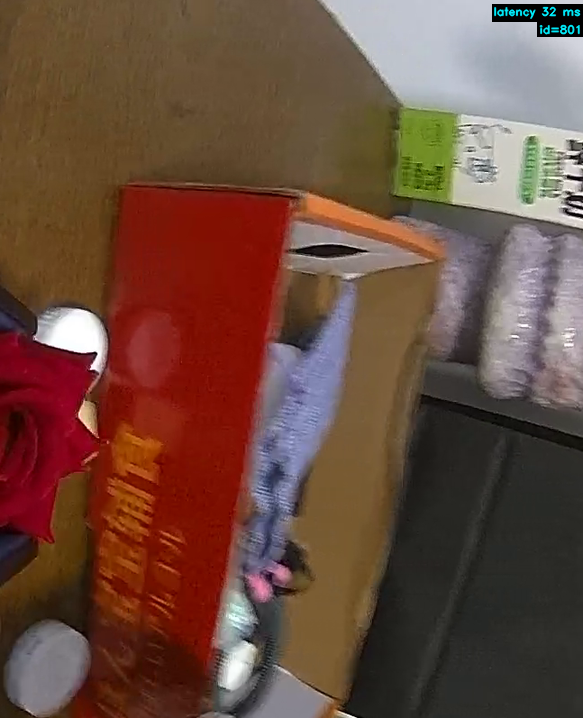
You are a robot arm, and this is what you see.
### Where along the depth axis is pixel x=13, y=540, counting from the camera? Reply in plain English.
124 mm or so.

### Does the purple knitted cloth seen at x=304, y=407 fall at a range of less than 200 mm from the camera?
No

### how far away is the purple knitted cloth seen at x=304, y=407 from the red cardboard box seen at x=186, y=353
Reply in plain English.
~84 mm

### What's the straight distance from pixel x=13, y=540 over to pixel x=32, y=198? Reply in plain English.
The distance is about 123 mm.

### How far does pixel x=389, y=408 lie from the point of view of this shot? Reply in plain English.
I'd say 438 mm.

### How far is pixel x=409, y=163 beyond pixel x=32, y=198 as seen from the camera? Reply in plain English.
My estimate is 316 mm.

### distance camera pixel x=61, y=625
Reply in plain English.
The depth is 246 mm.

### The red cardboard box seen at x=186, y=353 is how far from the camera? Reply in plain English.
The camera is 227 mm from the red cardboard box seen at x=186, y=353.

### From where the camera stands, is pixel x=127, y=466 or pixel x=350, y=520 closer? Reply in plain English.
Pixel x=127, y=466, by the look of it.

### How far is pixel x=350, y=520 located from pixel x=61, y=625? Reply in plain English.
That's roughly 245 mm.

